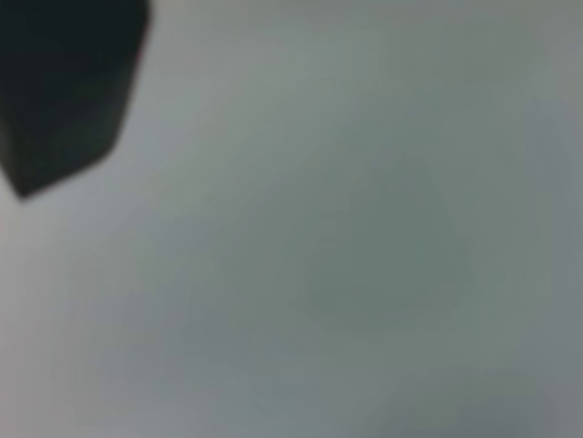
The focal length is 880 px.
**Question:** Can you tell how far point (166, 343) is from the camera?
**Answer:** approx. 20.2 cm

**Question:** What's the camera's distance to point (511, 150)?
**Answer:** approx. 21.9 cm

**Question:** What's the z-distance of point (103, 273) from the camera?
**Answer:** approx. 20.9 cm

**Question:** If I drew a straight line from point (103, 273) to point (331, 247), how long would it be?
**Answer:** approx. 5.4 cm

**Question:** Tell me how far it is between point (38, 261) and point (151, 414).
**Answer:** approx. 4.6 cm

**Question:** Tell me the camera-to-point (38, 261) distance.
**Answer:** approx. 21.0 cm

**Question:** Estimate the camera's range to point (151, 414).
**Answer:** approx. 19.6 cm

